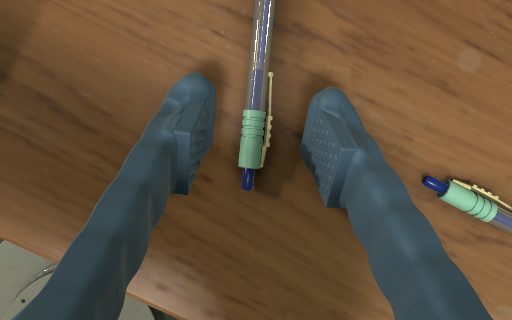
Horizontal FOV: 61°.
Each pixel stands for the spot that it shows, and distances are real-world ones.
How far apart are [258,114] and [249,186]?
3.4 cm

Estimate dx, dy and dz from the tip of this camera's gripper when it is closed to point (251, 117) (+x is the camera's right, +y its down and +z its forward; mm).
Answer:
(-4, -3, 26)

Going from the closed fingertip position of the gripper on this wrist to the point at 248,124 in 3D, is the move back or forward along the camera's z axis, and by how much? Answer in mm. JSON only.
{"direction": "forward", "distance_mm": 26}

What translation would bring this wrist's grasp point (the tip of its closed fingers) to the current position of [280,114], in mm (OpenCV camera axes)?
(10, -6, 36)

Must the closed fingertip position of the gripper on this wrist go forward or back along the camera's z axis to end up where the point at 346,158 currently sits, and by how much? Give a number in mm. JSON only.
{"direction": "back", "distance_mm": 34}

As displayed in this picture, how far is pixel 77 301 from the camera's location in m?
0.082

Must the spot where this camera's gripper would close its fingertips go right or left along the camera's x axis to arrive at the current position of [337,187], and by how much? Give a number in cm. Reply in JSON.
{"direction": "right", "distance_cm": 2.6}

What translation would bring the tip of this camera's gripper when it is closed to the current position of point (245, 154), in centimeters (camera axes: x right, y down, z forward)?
(-0.6, 1.4, 2.6)

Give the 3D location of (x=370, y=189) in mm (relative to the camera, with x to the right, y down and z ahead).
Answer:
(34, 9, 128)

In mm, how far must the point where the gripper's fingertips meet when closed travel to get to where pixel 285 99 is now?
40

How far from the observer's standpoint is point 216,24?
0.680ft

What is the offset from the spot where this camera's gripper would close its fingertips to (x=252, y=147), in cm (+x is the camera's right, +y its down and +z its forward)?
(-0.3, 1.1, 2.6)

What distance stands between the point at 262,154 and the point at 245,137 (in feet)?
0.037

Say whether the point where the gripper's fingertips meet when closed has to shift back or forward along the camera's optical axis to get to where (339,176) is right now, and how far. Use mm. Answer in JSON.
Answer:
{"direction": "back", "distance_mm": 30}

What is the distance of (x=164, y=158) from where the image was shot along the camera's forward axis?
0.128 meters

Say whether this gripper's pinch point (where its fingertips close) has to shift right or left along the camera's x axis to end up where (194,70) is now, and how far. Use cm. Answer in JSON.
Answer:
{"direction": "left", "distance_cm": 3.1}

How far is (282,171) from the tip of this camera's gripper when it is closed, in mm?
45

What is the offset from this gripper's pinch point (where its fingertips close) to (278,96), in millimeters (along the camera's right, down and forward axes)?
(9, -14, 35)

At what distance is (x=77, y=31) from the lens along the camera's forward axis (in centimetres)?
20.3
